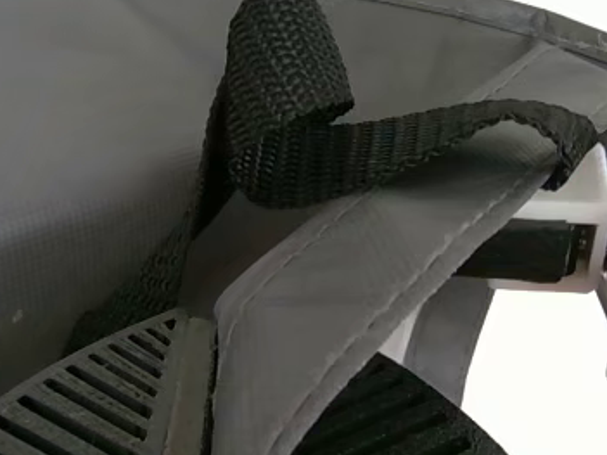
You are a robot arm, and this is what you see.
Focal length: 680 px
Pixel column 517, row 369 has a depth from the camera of 443 mm.
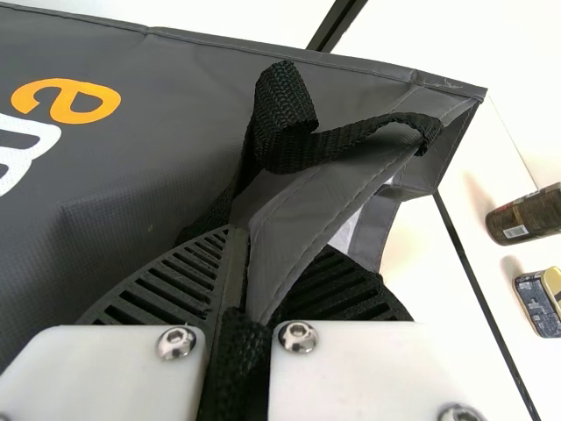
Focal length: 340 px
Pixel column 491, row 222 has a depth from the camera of 537 mm.
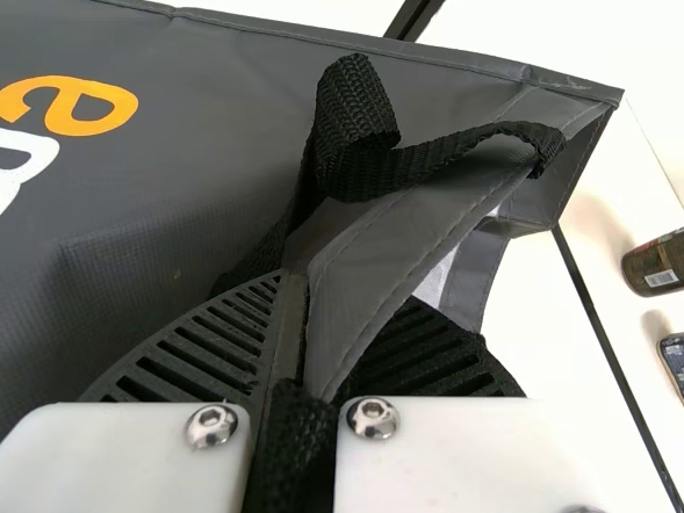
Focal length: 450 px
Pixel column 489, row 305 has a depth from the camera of 429 mm.
